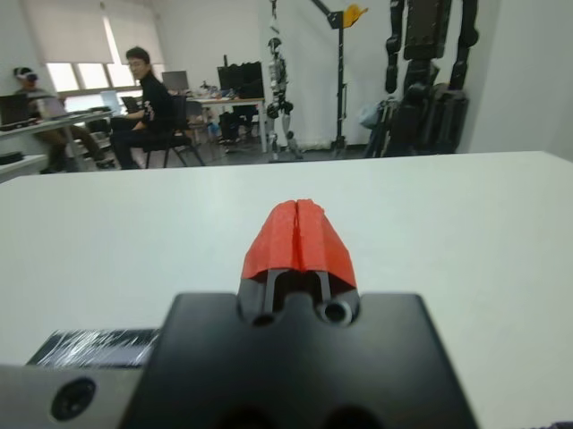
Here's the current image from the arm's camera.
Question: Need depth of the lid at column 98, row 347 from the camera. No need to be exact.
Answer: Approximately 19 cm.

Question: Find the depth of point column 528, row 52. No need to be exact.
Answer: Approximately 171 cm.

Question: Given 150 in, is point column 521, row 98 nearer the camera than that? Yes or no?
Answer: Yes.

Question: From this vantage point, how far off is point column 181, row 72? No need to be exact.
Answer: Approximately 367 cm.

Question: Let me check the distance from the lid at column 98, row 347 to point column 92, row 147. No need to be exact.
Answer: Approximately 374 cm.

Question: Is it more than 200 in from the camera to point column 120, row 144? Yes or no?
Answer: No.

